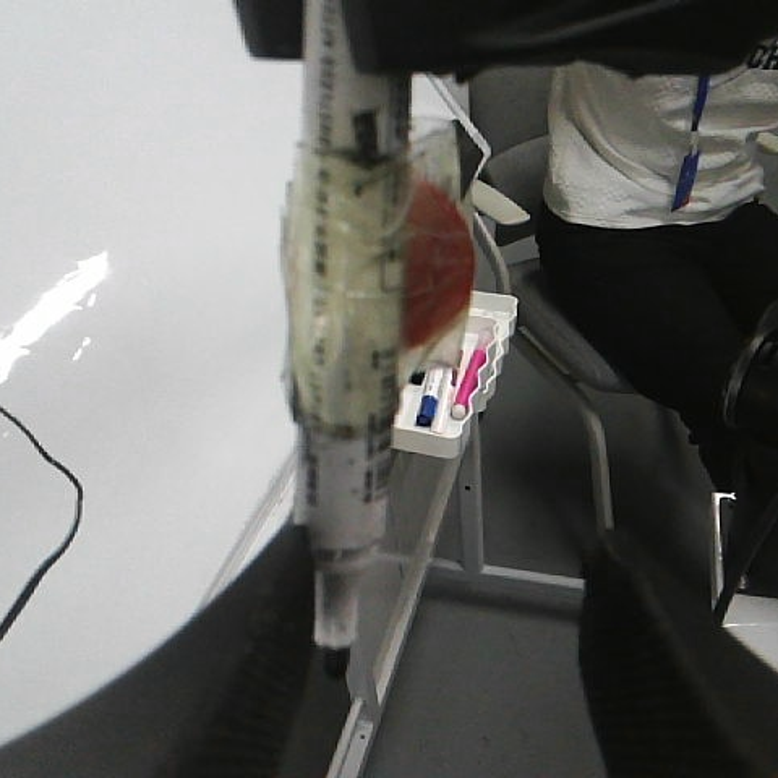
Operator: How far ahead of your fingertips is the white marker @ (341, 407), counting only the way the gripper faces?
Robot: 0.3 in
Operator: In the wrist image, what vertical offset does the white marker @ (341, 407) have from the end effector's pointing axis?
Robot: 1.0 in up
Operator: What's the approach distance from the fingertips to the whiteboard @ (114, 195)?
Robot: 13.9 in
